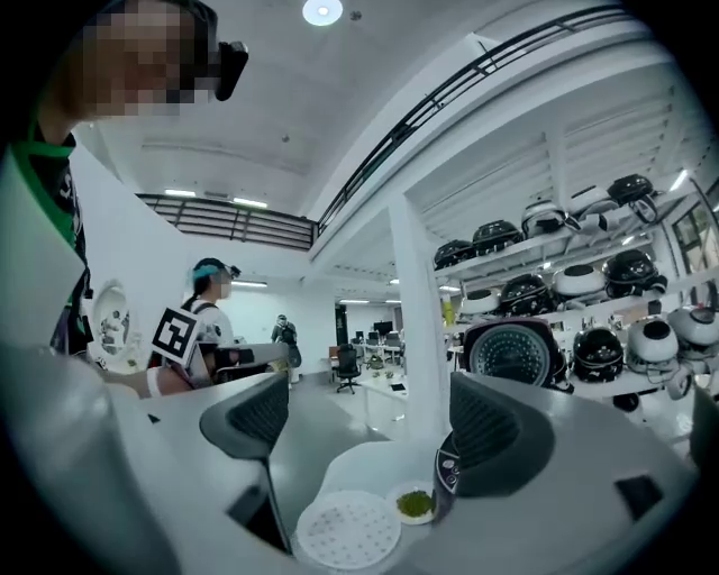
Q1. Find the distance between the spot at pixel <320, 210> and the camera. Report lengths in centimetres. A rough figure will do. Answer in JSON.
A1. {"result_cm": 489}

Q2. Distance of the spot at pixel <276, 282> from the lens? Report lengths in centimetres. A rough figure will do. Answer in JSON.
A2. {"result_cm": 423}

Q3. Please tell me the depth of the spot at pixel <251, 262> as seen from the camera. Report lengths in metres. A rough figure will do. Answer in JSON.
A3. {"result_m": 2.99}

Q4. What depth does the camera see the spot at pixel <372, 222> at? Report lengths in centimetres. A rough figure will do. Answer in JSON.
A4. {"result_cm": 188}

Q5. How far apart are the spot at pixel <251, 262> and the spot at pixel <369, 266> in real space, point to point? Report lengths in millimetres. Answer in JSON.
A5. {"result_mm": 2581}

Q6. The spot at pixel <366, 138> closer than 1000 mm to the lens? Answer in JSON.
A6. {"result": false}

